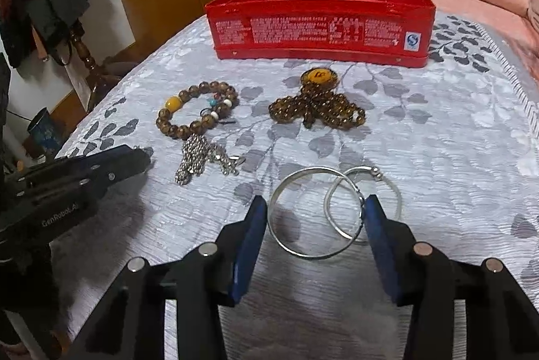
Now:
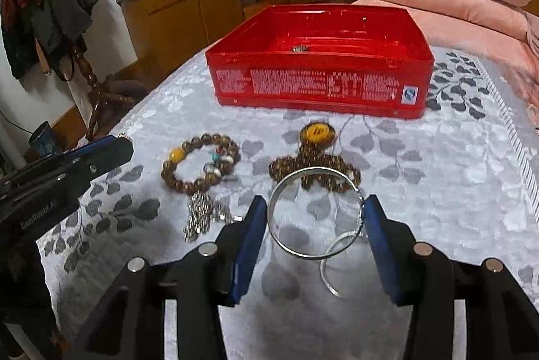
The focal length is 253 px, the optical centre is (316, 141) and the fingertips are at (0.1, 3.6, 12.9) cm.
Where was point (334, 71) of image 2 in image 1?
[335, 17]
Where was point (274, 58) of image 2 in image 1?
[274, 5]
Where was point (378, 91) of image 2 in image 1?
[380, 37]
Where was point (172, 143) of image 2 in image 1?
[169, 95]
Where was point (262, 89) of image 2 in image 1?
[262, 38]
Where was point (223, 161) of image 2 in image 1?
[221, 104]
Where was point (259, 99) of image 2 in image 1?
[259, 50]
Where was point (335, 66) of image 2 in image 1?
[336, 11]
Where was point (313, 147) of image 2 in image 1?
[314, 87]
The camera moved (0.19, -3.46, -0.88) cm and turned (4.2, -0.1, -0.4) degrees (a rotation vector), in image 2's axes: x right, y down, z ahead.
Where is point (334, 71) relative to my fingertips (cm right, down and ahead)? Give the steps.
Same point in image 1: (335, 17)
Lens distortion: too large to triangulate
Depth ≈ 23.6 cm
Right of the camera ≈ 1.8 cm
Down from the camera ≈ -6.7 cm
Offset = (right, down, depth) - fingertips = (1.8, -6.7, 23.6) - (0.1, 3.6, 12.9) = (1.7, -10.3, 10.7) cm
If I closed now, would that point be between the fingertips? no
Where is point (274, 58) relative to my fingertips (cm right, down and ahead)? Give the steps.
Same point in image 1: (274, 5)
Lens distortion: too large to triangulate
Depth ≈ 23.8 cm
Right of the camera ≈ -4.1 cm
Down from the camera ≈ -8.2 cm
Offset = (right, down, depth) - fingertips = (-4.1, -8.2, 23.8) - (0.1, 3.6, 12.9) = (-4.2, -11.8, 10.9) cm
If I closed now, would that point be between the fingertips? no
